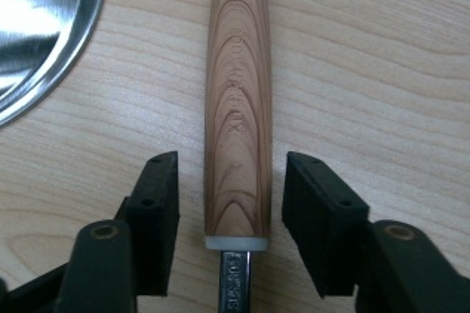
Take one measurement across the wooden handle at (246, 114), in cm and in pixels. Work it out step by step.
True size ≈ 2.1 cm
Edges: (204, 114), (270, 115)
Size in pixels = √((270 − 204)² + (115 − 114)²) = 66 px
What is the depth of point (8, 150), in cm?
12.7
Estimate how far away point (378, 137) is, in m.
0.120
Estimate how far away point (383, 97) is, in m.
0.122
